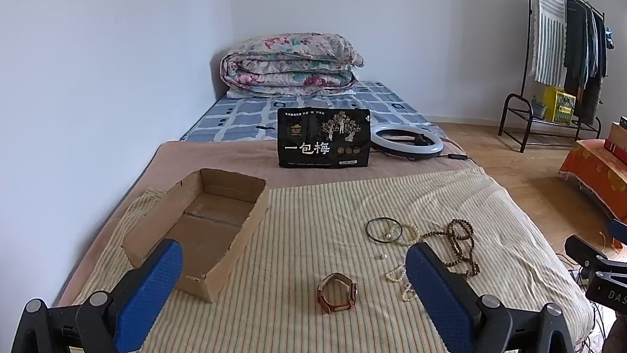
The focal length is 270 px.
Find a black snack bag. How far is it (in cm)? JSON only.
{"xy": [324, 144], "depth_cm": 66.8}
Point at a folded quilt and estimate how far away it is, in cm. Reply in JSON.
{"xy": [291, 70], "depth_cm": 133.2}
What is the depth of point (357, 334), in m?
0.296
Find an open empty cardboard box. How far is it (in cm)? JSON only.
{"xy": [200, 229], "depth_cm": 47.4}
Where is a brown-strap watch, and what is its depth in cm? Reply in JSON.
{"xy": [337, 293], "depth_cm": 35.9}
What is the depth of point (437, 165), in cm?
68.2
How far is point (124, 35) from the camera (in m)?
0.538
